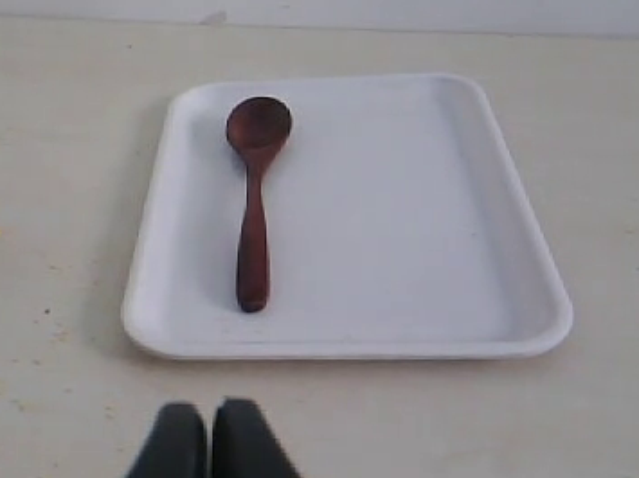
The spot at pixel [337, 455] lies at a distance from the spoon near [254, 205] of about 16.3 centimeters.
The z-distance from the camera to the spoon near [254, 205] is 46.7 centimeters.
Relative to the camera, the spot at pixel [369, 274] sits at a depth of 43.5 centimeters.
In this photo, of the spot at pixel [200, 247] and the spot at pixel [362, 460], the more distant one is the spot at pixel [200, 247].
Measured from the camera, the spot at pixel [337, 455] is 34.4 centimeters away.
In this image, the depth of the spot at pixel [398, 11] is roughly 66.0 centimeters.
